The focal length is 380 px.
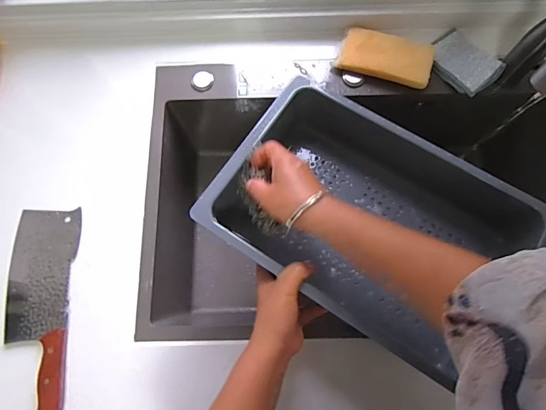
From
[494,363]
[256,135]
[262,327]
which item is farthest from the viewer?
[256,135]

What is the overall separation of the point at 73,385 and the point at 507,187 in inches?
24.68

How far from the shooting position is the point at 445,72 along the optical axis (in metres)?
0.618

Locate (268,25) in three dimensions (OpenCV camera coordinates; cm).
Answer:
(-0.9, -35.7, 73.8)

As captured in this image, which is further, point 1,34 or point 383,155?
point 1,34

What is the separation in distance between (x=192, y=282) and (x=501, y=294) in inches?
22.91

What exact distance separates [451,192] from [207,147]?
1.695 ft

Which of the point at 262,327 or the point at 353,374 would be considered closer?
the point at 262,327

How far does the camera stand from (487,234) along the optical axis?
521 mm

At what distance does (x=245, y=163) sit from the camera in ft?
1.562

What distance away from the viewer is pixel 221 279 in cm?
77.1

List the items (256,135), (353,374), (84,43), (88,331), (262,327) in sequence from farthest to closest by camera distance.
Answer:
(84,43), (353,374), (88,331), (256,135), (262,327)

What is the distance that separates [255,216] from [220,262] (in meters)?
0.340

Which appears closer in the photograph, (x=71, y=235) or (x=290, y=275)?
(x=290, y=275)

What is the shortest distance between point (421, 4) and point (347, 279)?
468 mm

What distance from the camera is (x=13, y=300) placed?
556 mm

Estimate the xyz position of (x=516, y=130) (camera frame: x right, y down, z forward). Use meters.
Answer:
(0.447, -0.137, 0.684)

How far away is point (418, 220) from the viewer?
0.531 metres

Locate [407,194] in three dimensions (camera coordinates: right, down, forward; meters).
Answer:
(0.201, -0.015, 0.558)

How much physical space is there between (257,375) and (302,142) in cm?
35.0

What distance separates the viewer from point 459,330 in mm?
293

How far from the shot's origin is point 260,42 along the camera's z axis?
77.1 centimetres

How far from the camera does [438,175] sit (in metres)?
0.532
